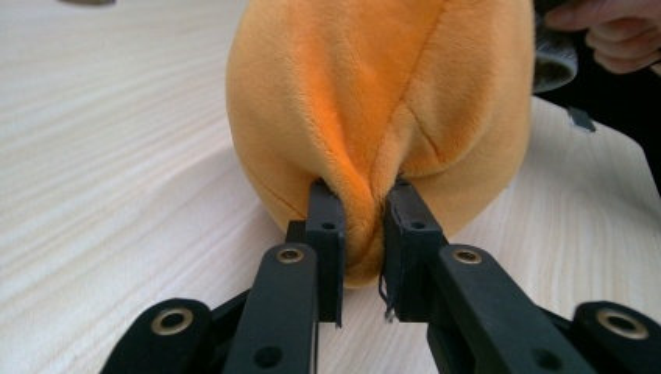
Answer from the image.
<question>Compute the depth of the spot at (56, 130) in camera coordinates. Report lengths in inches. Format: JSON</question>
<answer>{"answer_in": 7}</answer>
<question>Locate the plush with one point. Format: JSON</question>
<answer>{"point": [362, 211]}</answer>
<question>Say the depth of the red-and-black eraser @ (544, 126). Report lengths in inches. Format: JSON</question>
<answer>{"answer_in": null}</answer>
